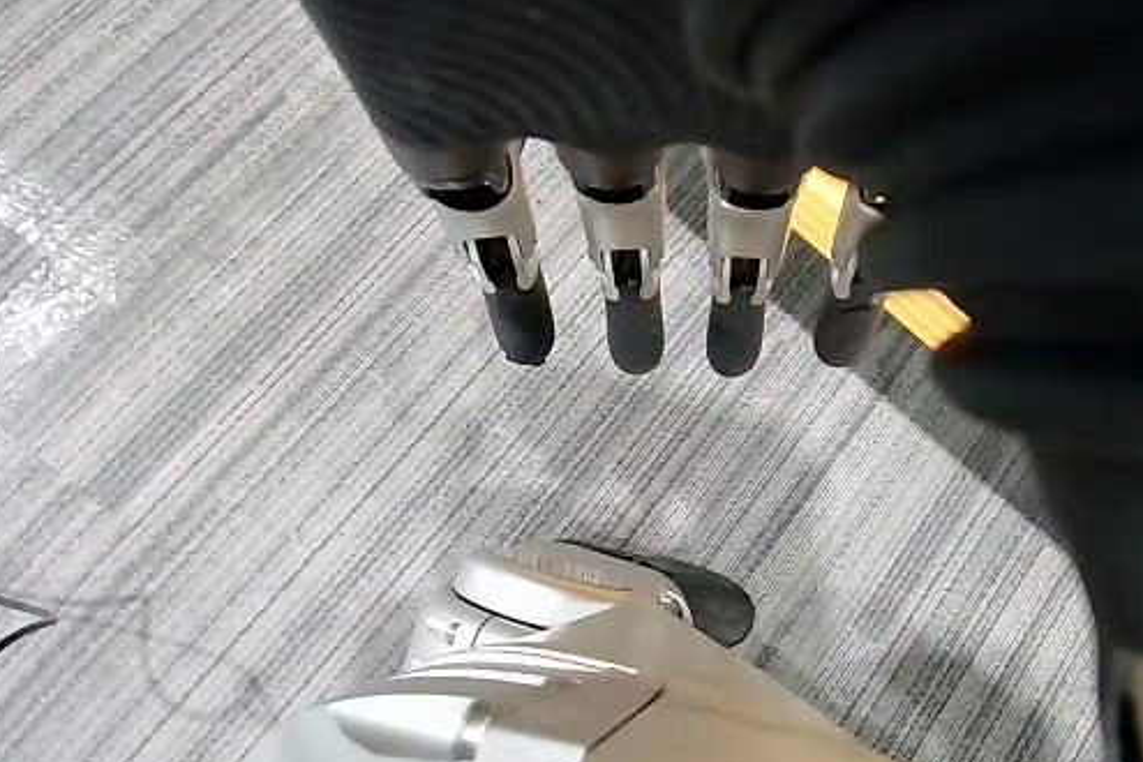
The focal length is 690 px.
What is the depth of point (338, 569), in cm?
52.3
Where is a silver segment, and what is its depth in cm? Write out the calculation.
Position in the image: (509, 218)
Edges: (459, 249), (532, 213)
Size in pixels = sqrt((532 - 459)^2 + (249 - 213)^2) = 81 px
Actual size ≈ 1.5 cm
Distance = focal length * actual size / size in pixels = 690 * 1.5 / 81 = 12.8 cm
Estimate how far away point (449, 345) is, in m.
0.564
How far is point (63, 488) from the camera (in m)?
0.516
